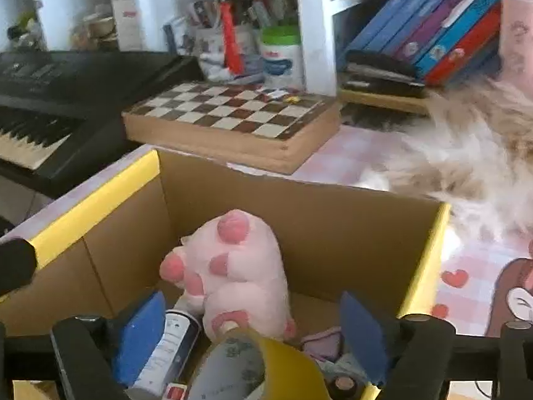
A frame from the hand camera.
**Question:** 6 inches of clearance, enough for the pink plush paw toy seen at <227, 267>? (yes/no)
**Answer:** Yes.

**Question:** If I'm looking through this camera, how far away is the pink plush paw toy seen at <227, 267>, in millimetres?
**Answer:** 297 millimetres.

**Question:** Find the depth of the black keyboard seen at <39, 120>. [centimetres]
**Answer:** 74.2 centimetres.

